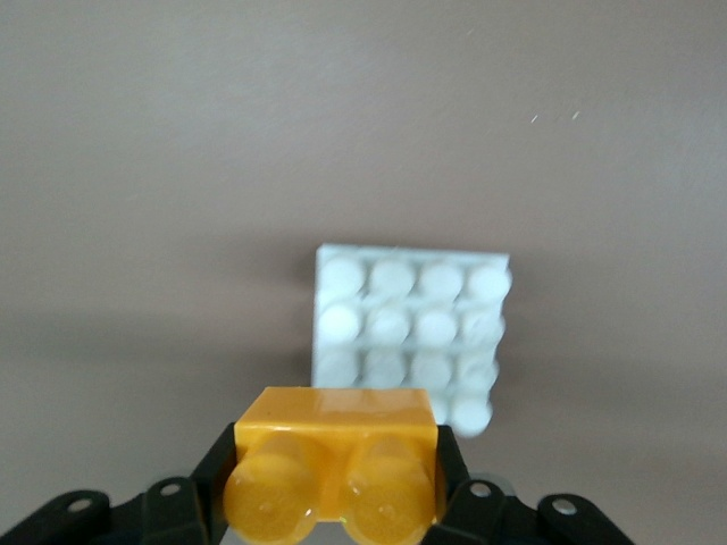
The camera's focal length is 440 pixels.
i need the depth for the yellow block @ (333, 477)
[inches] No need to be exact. Along the camera's viewing axis, the yellow block @ (333, 477) is 5 inches out.
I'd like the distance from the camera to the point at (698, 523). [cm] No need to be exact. The point at (698, 523) appears at a camera distance of 37 centimeters.
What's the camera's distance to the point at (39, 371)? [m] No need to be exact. The distance from the camera to the point at (39, 371) is 0.29 meters.
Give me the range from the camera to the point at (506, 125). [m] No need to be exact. The camera sees the point at (506, 125) at a depth of 0.28 meters.
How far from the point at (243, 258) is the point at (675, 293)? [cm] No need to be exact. The point at (675, 293) and the point at (243, 258) sit about 31 centimeters from each other.
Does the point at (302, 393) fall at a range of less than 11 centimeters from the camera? Nope
